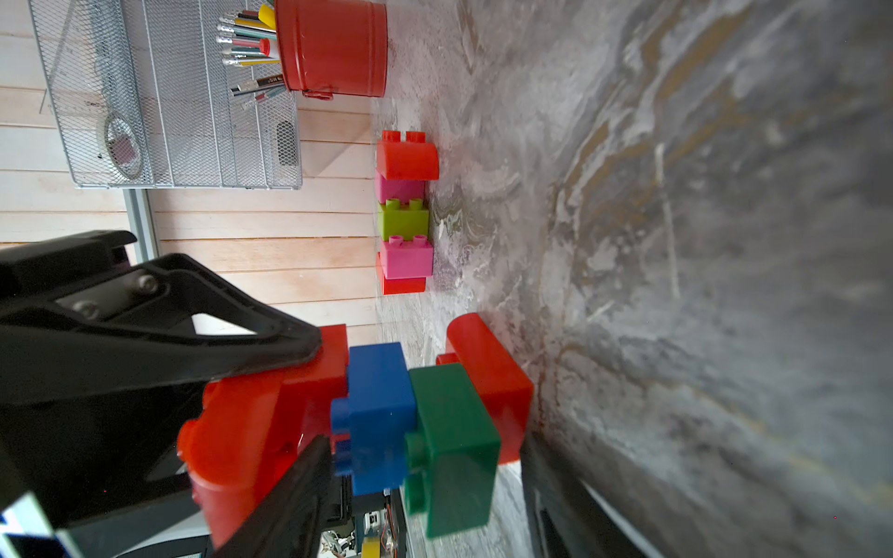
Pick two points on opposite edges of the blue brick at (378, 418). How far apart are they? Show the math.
Real size ≈ 2.3 cm
Edges: (331, 422), (416, 415)
Apparent size = √((416 - 331)² + (422 - 415)²) = 85 px
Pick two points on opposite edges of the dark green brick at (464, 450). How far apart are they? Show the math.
Real size ≈ 2.3 cm
Edges: (407, 449), (499, 452)
Apparent size = √((499 - 407)² + (452 - 449)²) = 92 px
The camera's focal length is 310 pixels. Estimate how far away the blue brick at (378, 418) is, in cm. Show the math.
Depth = focal length × real size / apparent size = 310 × 2.3 / 85 = 8.4 cm
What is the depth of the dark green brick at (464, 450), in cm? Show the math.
Depth = focal length × real size / apparent size = 310 × 2.3 / 92 = 7.8 cm
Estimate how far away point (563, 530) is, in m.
0.068
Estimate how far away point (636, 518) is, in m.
0.066
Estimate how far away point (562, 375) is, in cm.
8.7
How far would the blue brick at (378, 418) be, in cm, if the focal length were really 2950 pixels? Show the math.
Depth = focal length × real size / apparent size = 2950 × 2.3 / 85 = 79.8 cm
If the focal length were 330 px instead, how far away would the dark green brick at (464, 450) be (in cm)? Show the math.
Depth = focal length × real size / apparent size = 330 × 2.3 / 92 = 8.2 cm
